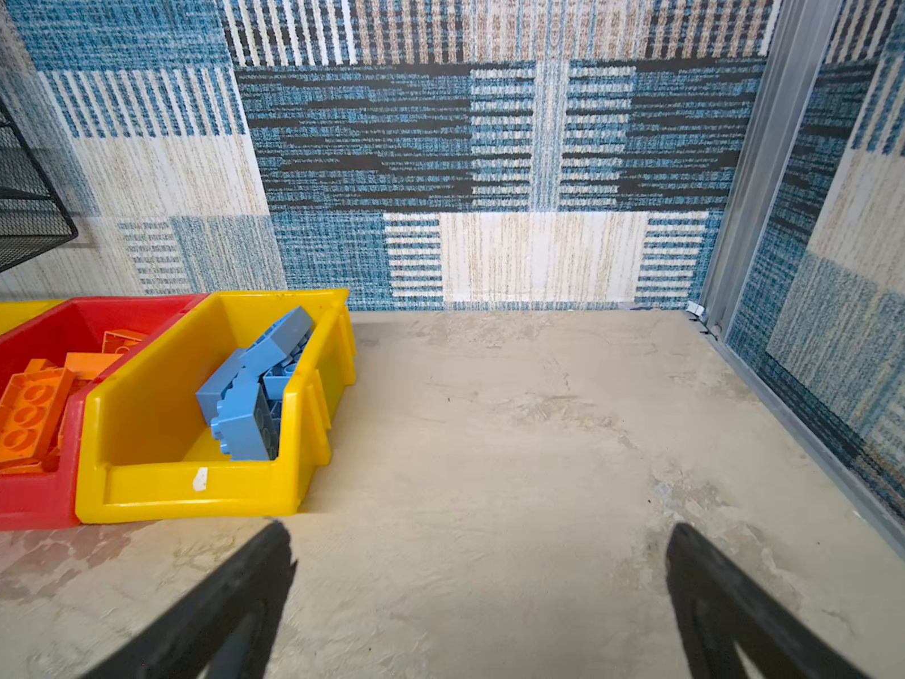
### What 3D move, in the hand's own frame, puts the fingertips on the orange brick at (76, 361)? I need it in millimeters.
left by 314 mm, down by 60 mm, forward by 190 mm

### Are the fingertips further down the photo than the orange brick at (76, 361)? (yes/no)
yes

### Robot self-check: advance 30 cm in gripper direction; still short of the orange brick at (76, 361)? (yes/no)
no

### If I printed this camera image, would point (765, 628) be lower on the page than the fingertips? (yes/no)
yes

